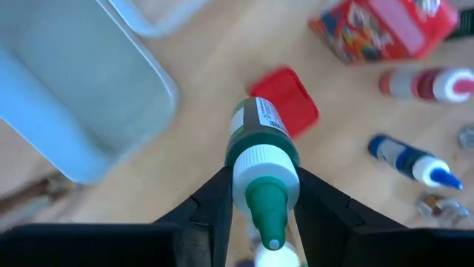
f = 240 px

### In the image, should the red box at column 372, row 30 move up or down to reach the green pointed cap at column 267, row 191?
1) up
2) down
2)

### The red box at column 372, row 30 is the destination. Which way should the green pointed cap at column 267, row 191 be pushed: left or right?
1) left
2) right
2)

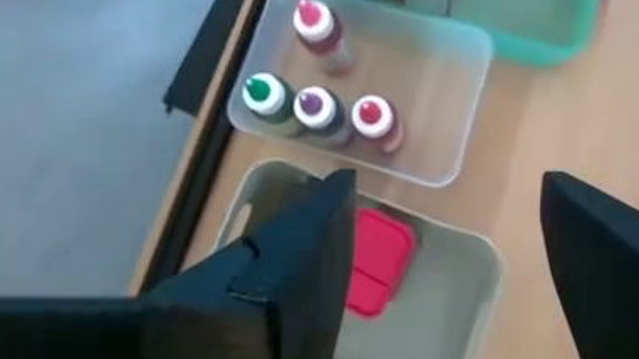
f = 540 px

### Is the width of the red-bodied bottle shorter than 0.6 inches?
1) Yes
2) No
2)

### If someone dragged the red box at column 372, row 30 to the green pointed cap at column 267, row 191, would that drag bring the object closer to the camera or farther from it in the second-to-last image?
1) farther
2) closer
2)

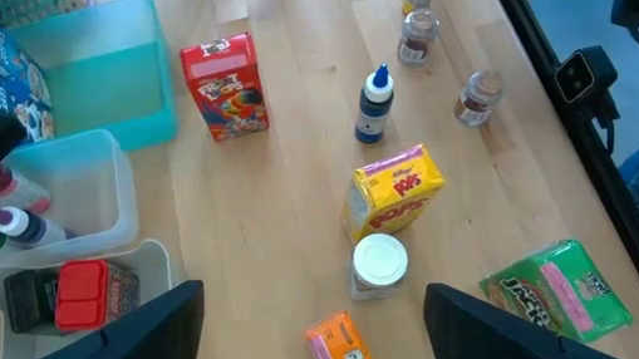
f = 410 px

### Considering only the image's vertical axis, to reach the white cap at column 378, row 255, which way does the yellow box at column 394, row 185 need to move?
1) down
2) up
1)

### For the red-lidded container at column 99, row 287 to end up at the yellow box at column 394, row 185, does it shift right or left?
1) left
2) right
2)

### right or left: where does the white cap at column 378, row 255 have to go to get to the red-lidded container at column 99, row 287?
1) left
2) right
1)

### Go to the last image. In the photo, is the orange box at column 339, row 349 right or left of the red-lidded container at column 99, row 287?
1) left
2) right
2)

